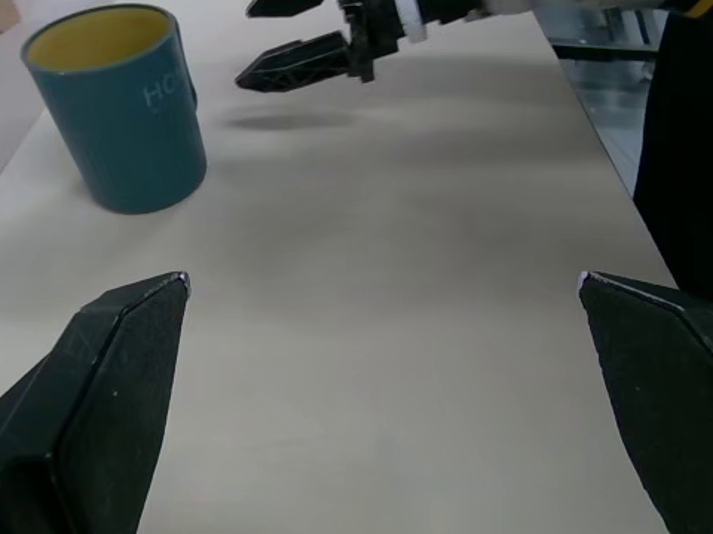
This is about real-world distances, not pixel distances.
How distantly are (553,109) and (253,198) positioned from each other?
22.4cm

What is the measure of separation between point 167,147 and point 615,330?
0.972 feet

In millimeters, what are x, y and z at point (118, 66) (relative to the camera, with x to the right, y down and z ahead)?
(-121, -102, 291)

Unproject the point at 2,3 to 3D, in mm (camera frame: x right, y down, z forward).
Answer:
(-353, -263, 564)

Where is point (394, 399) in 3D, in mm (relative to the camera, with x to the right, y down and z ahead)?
(17, 60, 264)

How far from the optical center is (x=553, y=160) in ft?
1.233

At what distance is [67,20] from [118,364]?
1.063 feet

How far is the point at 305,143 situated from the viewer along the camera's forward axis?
399mm

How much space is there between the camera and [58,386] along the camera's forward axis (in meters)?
0.065

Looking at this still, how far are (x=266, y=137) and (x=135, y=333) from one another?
34.6 cm

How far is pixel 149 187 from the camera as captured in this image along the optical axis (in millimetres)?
348

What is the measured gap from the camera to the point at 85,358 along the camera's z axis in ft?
0.224

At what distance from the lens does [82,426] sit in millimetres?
62

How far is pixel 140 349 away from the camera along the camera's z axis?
3.11 inches

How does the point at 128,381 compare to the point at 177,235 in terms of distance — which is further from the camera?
the point at 177,235

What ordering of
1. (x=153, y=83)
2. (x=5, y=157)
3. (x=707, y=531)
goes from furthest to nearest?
(x=5, y=157) > (x=153, y=83) > (x=707, y=531)

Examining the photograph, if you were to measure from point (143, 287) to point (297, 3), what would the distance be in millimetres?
365

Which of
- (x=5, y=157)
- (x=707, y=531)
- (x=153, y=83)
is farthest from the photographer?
(x=5, y=157)

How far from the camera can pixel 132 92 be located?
11.97 inches

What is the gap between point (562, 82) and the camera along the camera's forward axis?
1.471ft

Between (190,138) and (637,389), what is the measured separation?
1.024ft

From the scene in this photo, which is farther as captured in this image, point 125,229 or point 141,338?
point 125,229

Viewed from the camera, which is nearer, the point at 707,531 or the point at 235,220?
the point at 707,531
